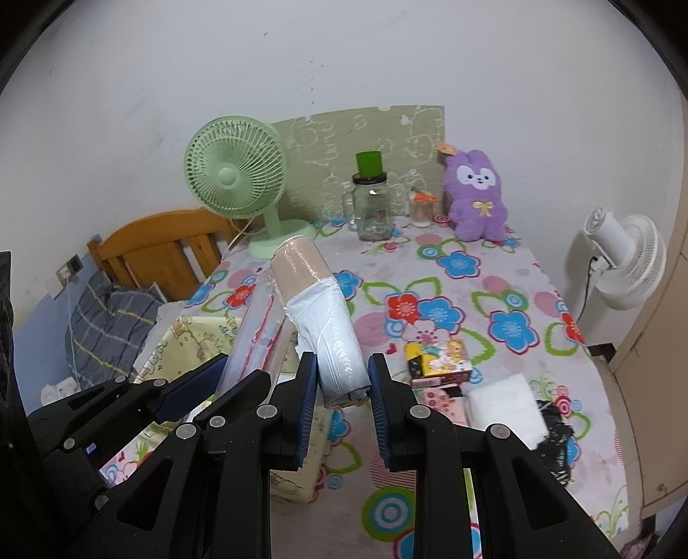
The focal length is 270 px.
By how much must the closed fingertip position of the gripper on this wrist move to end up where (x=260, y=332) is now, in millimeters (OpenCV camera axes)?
(-47, -15, 16)

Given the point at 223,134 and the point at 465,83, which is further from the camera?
the point at 465,83

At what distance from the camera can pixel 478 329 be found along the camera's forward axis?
327 millimetres

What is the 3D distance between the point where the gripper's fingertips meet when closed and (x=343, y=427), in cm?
16.3

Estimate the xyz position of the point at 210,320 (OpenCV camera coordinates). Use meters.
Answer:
(-0.148, 0.029, 0.275)

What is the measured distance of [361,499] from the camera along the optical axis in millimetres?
191

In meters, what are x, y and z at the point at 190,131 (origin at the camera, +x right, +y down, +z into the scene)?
(-0.427, -0.460, 0.554)

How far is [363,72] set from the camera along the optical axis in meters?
0.438

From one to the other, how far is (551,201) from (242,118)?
2.528 ft

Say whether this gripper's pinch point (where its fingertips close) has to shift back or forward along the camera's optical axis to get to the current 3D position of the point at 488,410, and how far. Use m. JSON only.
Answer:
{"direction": "forward", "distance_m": 0.082}

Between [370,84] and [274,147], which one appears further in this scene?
[370,84]

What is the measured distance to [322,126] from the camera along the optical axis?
1.762 ft

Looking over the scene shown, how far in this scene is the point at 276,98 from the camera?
0.497m

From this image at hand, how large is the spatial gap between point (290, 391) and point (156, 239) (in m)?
0.966

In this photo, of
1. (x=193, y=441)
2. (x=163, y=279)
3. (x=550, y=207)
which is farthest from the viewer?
(x=163, y=279)

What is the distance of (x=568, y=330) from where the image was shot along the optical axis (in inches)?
11.17

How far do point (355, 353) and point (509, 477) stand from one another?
0.082 m

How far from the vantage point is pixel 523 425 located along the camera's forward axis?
177mm

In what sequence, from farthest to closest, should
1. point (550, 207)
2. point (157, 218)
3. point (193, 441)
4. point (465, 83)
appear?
1. point (157, 218)
2. point (550, 207)
3. point (465, 83)
4. point (193, 441)

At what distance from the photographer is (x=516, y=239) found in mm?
492

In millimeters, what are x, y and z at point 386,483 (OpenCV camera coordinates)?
(42, 177, 200)

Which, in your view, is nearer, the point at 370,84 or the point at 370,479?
the point at 370,479

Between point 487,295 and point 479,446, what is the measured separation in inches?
14.35

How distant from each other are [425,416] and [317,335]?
6.6cm

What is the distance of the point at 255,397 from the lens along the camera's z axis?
121 mm

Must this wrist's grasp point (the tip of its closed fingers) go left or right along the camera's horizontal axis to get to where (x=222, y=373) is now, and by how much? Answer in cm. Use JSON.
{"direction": "left", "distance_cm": 6.8}

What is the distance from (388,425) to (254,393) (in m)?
0.075
